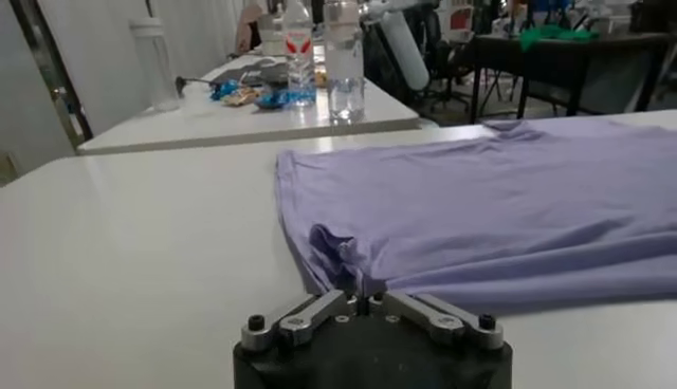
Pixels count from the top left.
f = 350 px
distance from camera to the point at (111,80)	198.8 cm
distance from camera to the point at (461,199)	33.9 cm
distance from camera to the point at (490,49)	262.5 cm
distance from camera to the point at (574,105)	201.4 cm
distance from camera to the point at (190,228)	32.2 cm
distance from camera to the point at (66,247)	30.4 cm
